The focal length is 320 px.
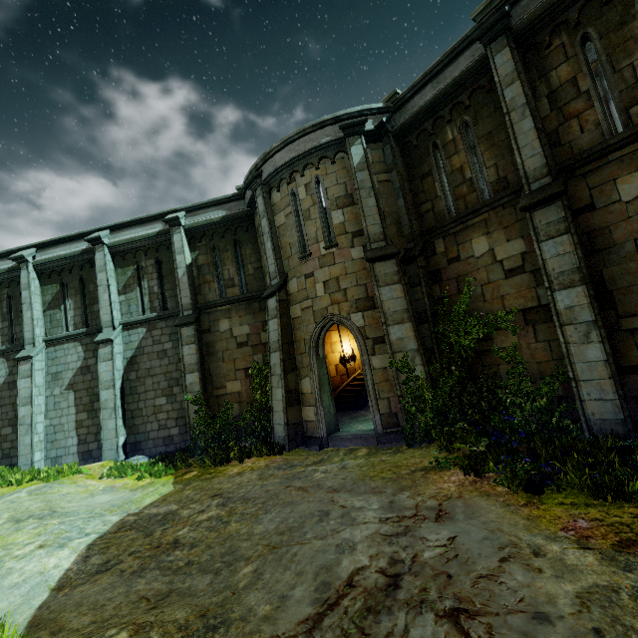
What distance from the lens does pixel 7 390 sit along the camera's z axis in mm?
14039

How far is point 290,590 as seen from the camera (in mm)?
3707

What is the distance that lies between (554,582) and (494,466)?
8.70 feet

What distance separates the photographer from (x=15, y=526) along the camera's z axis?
6.54 m

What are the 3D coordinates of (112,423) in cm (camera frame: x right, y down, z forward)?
(-816, 411, 1259)

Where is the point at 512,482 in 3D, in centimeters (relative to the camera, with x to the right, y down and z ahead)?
(306, 259, 504)

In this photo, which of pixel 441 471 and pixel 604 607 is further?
pixel 441 471

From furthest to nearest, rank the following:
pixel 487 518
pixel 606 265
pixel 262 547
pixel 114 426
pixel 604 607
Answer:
pixel 114 426 → pixel 606 265 → pixel 262 547 → pixel 487 518 → pixel 604 607

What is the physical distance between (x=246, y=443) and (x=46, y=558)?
6.54m

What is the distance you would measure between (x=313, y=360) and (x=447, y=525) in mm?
6571

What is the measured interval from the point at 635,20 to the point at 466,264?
5.55m

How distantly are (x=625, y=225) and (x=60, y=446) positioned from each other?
770 inches

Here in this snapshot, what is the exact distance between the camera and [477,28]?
832 cm

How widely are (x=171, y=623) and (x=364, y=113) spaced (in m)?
12.5

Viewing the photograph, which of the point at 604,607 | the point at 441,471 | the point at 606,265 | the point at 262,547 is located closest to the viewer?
the point at 604,607

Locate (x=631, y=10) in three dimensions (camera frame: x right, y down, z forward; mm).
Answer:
(6203, -6124, 6332)

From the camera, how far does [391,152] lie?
10.3 metres

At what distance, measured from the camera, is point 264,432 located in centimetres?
1196

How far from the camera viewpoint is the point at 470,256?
894 cm

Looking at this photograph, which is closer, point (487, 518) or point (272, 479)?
point (487, 518)

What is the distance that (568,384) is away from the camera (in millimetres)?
6930

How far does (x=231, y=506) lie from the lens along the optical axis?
6.48m

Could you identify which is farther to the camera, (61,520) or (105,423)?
(105,423)
